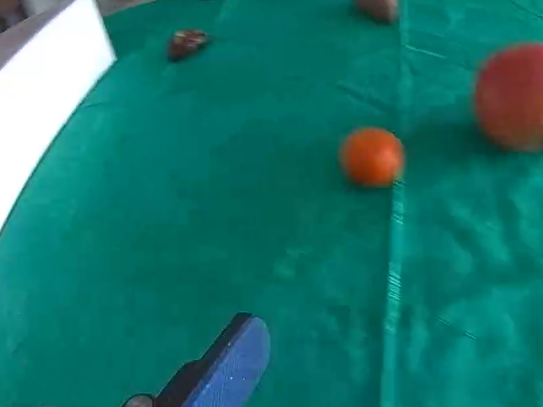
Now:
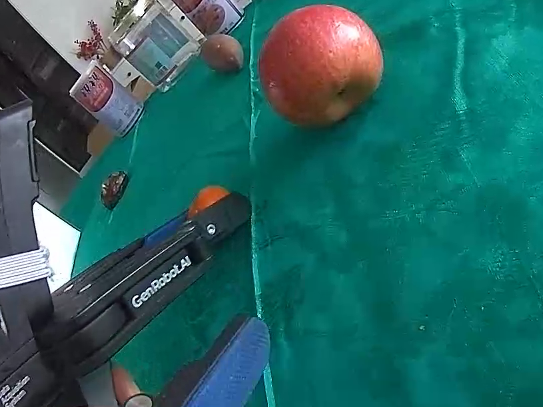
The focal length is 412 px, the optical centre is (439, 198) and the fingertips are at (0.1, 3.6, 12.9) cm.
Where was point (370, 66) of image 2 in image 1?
out of view
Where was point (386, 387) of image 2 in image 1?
[519, 402]
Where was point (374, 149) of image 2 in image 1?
out of view
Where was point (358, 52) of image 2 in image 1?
out of view
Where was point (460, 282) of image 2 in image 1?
out of view
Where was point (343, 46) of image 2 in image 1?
out of view
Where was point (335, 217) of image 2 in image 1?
[500, 235]
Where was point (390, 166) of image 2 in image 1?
out of view
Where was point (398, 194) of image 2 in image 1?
out of view
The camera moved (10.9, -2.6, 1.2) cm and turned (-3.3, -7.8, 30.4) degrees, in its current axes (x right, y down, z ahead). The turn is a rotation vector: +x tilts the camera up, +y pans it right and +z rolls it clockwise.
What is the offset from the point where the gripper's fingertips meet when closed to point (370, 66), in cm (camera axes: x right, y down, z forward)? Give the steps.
Match in image 1: out of view, so can't triangulate
Estimated depth ≈ 20.1 cm
Right of the camera ≈ -3.5 cm
Down from the camera ≈ -6.7 cm
Offset = (right, down, depth) - fingertips = (-3.5, -6.7, 20.1) - (0.1, 3.6, 12.9) = (-3.6, -10.3, 7.2) cm
Between the fingers? no
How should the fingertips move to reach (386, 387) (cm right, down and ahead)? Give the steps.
Match in image 1: (519, 402)
Lens distortion: too large to triangulate
Estimated depth ≈ 13.5 cm
Right of the camera ≈ -1.9 cm
Down from the camera ≈ 6.7 cm
Offset = (right, down, depth) - fingertips = (-1.9, 6.7, 13.5) - (0.1, 3.6, 12.9) = (-2.0, 3.1, 0.6) cm
Between the fingers? no
